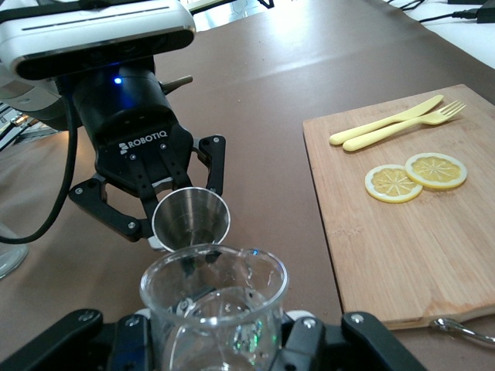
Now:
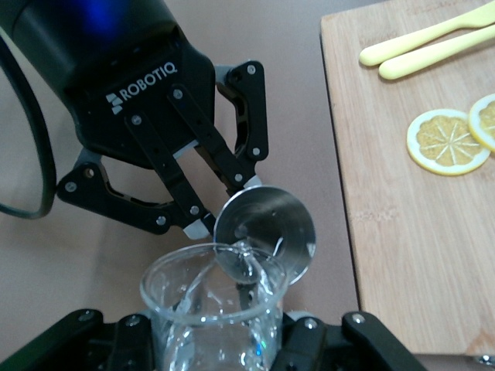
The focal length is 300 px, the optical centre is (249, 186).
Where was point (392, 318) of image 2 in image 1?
[364, 298]
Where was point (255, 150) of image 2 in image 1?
moved
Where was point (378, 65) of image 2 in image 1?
[342, 143]
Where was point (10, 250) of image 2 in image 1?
[41, 289]
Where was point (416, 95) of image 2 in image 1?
[370, 159]
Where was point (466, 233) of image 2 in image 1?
[413, 237]
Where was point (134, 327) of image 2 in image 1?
on the gripper
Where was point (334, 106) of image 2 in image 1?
[313, 169]
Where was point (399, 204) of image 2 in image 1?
[363, 223]
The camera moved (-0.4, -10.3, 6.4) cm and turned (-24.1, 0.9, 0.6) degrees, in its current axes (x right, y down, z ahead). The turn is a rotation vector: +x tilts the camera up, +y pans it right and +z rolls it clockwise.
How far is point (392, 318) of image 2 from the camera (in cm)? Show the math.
Match in image 1: (364, 298)
Lens distortion: small
With the camera's turn undone = (364, 298) rotated by (24.1, -0.9, -0.6) degrees = (352, 166)
Shift in y = 166 - 318 = -152 px
Pixels from centre = 166 - 186 = -20 px
Depth = (focal length * move down - pixels from centre * move ahead) / shift = (300 * (-10.3) - (-20) * 6.4) / (-152) = (-3090 - (-128)) / (-152) = -2962 / (-152) = 19.5 cm
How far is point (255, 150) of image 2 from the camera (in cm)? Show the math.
Match in image 1: it moved, so can't triangulate
Depth: about 17.6 cm
